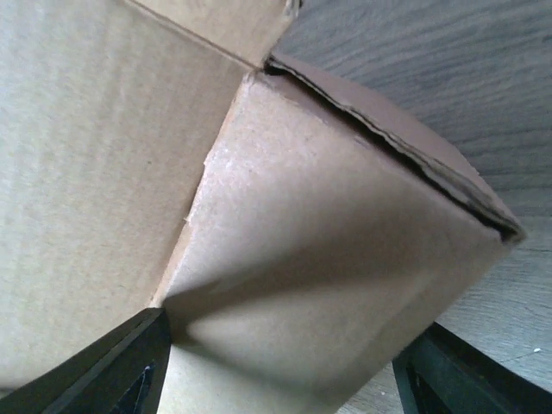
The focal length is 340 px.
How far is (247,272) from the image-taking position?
0.262ft

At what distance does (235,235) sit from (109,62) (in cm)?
4.4

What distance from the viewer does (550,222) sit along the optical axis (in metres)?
0.185

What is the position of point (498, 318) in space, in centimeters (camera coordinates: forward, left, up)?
(19.8, -13.4, -6.6)

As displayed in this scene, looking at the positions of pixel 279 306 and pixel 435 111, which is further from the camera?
pixel 435 111

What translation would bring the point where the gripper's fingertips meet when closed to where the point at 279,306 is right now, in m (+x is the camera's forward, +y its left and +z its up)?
(-0.013, 0.000, 0.010)

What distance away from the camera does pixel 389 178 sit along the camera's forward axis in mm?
65

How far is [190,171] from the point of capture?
0.249 feet

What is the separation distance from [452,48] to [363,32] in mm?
84

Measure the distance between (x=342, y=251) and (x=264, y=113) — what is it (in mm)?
33

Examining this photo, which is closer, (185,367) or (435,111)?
(185,367)

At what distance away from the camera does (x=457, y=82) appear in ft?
0.749

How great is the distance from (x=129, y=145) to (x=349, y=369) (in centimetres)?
7.7

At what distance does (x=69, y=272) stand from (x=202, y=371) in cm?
4.6

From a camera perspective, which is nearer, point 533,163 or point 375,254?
point 375,254

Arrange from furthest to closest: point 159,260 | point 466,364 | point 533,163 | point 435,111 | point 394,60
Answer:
point 394,60 → point 435,111 → point 533,163 → point 159,260 → point 466,364

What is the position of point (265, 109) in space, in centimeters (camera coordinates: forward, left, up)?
(6.5, 0.2, 1.9)

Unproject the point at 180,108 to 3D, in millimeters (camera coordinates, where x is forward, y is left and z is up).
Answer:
(71, 20, 21)

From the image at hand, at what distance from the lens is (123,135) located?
0.074 m

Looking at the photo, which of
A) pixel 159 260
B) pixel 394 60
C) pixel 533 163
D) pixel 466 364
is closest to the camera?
pixel 466 364

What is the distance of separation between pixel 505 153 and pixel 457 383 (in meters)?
0.184

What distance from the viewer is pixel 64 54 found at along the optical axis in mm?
68

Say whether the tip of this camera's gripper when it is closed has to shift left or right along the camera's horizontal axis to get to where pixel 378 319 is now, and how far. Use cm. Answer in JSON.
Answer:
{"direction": "right", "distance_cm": 2.3}

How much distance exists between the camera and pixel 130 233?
3.35 inches

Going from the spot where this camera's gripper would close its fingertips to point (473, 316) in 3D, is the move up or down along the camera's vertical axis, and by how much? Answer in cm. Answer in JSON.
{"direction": "down", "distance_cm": 3.4}

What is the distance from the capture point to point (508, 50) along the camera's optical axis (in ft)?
0.682

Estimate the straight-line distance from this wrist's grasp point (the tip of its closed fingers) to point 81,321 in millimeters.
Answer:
60
